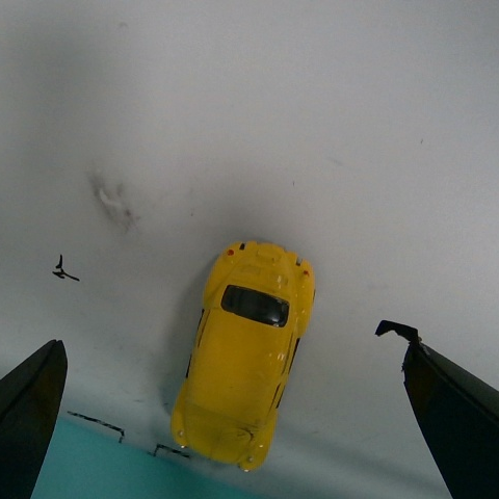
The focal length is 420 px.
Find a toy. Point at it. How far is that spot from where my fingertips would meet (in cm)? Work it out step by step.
Where the fingertips would meet: pixel (225, 343), depth ≈ 10.2 cm
Toy: pixel (259, 288), depth ≈ 16.8 cm
Forward = object depth − fingertip depth = 16.8 − 10.2 = 6.6 cm
Right of the fingertips ≈ 2.0 cm
Down from the fingertips ≈ -0.8 cm
Straight-line distance = √(forward² + right² + down²) = √(6.6² + 2.0² + (-0.8)²) = 6.9 cm
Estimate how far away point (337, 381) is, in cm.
19.7
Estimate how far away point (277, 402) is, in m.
0.170
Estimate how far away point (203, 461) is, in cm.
21.6
